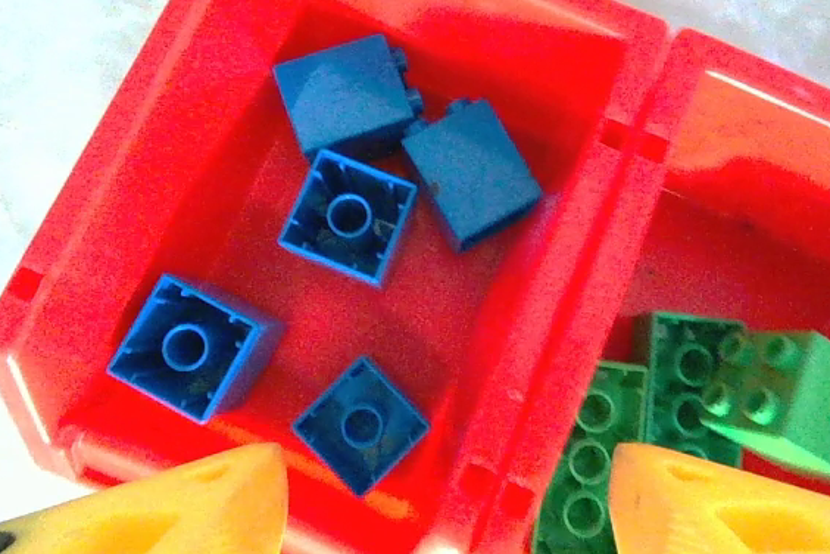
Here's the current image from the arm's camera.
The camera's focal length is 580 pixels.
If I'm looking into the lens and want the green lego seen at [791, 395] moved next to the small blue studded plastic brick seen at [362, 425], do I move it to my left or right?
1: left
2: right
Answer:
2
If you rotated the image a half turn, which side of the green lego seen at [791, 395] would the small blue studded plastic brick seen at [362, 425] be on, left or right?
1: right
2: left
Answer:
1
